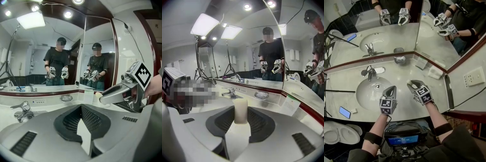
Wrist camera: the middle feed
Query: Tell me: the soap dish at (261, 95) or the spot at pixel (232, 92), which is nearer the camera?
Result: soap dish at (261, 95)
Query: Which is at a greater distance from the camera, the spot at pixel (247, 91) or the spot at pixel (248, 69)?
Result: spot at pixel (248, 69)
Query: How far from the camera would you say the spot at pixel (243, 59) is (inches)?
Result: 81.0
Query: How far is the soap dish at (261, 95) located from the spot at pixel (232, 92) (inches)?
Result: 11.2
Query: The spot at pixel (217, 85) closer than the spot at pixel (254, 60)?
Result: Yep.
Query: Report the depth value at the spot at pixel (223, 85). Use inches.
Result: 32.5
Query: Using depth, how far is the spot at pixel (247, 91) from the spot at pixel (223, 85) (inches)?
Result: 20.4
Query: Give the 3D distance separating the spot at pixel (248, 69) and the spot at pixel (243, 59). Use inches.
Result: 20.0
